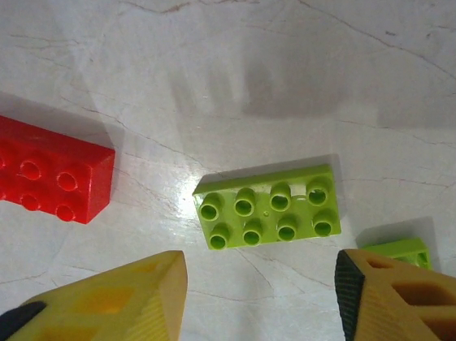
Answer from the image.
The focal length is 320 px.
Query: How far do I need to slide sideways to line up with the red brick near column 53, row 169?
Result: 3.5 inches to the left.
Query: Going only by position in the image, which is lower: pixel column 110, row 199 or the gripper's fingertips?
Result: The gripper's fingertips.
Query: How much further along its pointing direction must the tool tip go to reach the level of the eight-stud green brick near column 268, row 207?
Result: About 1.9 inches.
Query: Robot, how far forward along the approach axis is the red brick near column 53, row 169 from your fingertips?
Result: About 2.0 inches.
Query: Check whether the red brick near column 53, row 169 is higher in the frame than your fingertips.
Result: Yes.
